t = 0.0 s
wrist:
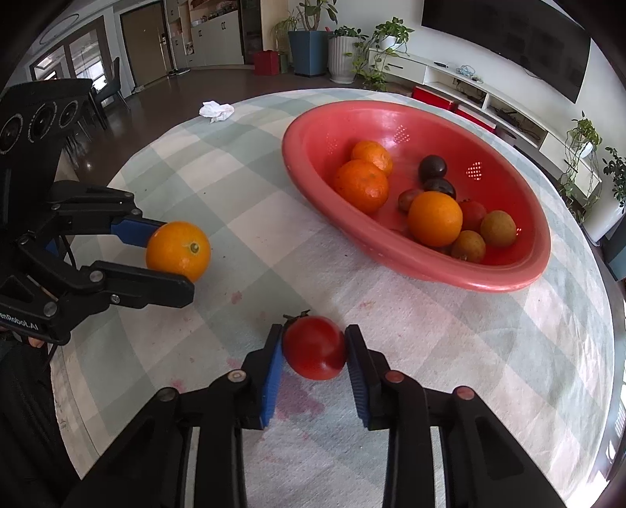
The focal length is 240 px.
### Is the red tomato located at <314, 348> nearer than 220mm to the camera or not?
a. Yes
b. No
a

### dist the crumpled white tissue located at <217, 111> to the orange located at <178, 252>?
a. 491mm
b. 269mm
b

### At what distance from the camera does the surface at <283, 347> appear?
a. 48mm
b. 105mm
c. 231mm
b

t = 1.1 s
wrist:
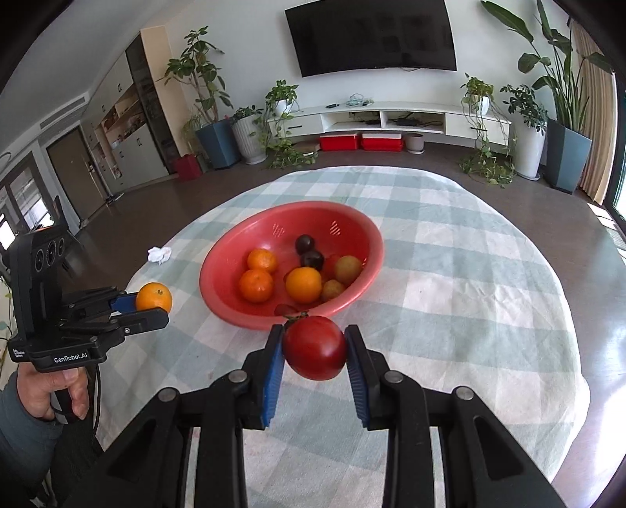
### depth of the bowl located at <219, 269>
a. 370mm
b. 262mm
b

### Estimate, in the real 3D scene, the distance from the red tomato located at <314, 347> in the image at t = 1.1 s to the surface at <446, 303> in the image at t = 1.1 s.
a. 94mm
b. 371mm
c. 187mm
c

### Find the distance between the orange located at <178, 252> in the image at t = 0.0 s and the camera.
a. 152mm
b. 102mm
b

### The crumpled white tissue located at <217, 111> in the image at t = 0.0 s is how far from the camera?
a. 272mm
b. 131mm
a

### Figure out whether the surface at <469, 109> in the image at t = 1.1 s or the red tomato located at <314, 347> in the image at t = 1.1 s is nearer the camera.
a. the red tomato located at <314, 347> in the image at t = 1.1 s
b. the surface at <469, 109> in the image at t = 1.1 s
a

